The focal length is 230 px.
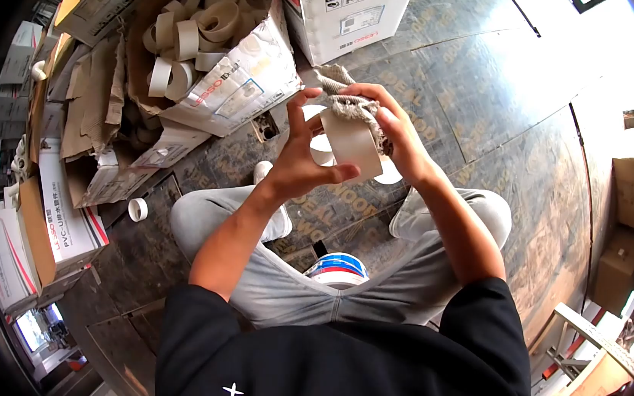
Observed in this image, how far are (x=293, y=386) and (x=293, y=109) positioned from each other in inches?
12.97

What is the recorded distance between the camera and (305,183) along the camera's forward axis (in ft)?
0.90

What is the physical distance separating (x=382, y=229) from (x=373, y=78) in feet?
1.81

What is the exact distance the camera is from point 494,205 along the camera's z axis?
32.2 centimetres

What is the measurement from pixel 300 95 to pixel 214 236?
235mm

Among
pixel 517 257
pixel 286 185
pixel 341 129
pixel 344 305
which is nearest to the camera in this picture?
pixel 341 129

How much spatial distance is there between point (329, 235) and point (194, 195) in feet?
1.78

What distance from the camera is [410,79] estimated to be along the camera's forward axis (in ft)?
2.41

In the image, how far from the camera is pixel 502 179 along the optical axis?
74.1 centimetres

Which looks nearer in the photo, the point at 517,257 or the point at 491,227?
the point at 491,227

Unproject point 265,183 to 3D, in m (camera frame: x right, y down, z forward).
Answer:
(-0.067, -0.018, 0.303)

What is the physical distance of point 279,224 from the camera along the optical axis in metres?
0.71

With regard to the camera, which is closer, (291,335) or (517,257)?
(291,335)

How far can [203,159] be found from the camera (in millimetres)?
824

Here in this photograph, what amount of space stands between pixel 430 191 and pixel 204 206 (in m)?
0.36

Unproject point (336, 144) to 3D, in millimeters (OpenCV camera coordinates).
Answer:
(22, -61, 259)

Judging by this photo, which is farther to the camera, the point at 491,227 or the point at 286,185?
the point at 491,227

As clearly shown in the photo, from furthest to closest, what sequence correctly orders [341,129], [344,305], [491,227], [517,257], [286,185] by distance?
1. [517,257]
2. [344,305]
3. [491,227]
4. [286,185]
5. [341,129]

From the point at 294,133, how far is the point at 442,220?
0.773ft

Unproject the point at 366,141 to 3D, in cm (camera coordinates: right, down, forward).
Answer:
(5.5, -6.3, 25.0)

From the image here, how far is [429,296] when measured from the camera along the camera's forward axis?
385mm

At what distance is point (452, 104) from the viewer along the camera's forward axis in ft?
2.38

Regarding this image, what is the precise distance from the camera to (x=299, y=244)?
85.2cm
